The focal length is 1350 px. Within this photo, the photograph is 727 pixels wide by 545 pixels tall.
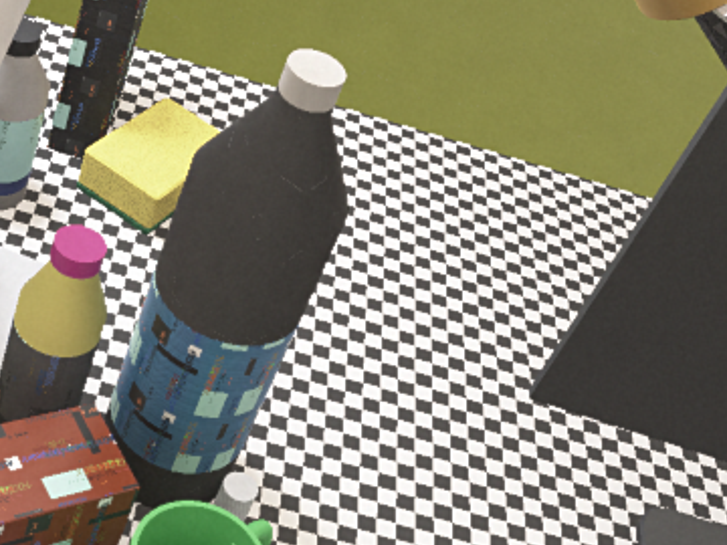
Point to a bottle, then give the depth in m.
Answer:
[53,330], 0.745 m

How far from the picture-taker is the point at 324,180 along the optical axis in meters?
0.687

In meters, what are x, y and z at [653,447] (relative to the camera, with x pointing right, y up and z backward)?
(0.210, -0.128, -1.030)

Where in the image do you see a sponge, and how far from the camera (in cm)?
(144, 164), 100.1 cm

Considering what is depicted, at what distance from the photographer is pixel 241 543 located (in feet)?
2.352

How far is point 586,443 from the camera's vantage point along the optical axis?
100.9 centimetres

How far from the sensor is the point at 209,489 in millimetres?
830

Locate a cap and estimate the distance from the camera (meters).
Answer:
(237, 495), 0.827 meters

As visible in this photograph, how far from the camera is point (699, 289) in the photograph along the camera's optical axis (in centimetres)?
73.3

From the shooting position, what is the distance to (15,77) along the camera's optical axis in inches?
35.37

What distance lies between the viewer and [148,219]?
99.3 cm

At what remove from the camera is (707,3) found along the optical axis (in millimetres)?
769
